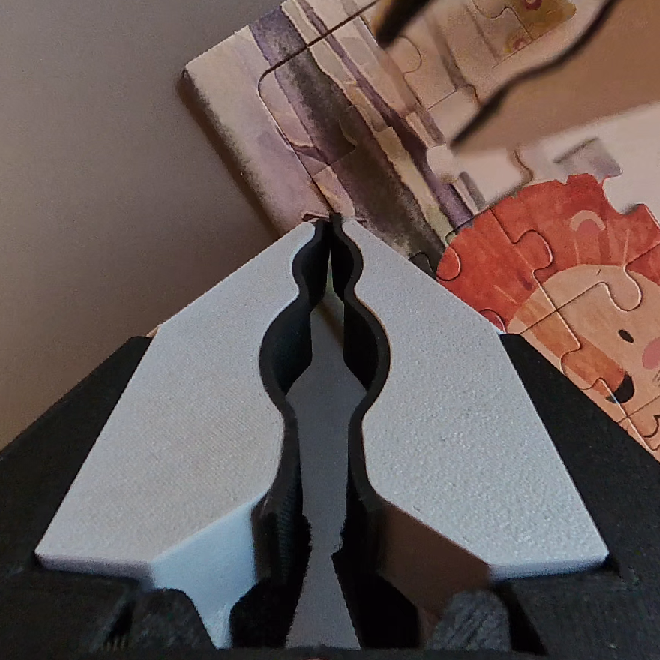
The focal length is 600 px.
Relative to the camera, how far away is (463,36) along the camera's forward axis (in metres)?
0.153

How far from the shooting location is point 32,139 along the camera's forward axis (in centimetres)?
15.8

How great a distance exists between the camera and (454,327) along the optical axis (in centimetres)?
9.8

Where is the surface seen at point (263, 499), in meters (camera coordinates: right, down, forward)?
(-0.008, 0.019, 0.073)

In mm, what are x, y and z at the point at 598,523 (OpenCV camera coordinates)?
(30, 21, 70)

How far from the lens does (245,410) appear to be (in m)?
0.085

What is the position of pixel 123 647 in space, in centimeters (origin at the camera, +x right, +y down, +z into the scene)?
(-2.0, 3.0, 6.2)

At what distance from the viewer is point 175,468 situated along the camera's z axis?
3.02 inches

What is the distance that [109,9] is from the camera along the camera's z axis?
0.156 meters

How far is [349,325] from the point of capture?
10.7cm

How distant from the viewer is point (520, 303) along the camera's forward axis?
6.09 inches

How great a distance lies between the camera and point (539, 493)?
0.240 feet
